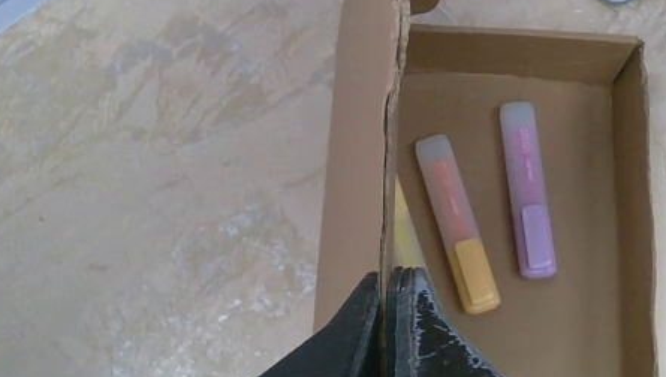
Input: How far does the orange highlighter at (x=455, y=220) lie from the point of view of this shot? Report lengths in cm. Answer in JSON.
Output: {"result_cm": 40.4}
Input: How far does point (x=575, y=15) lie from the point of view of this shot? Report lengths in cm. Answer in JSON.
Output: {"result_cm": 44.8}
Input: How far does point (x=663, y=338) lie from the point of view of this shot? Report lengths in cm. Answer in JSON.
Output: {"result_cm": 38.4}
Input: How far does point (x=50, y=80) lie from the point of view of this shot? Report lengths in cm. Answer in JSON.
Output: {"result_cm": 48.3}
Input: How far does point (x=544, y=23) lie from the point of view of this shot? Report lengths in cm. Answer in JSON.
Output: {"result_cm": 45.0}
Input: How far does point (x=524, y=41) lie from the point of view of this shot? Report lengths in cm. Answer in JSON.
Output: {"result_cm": 40.5}
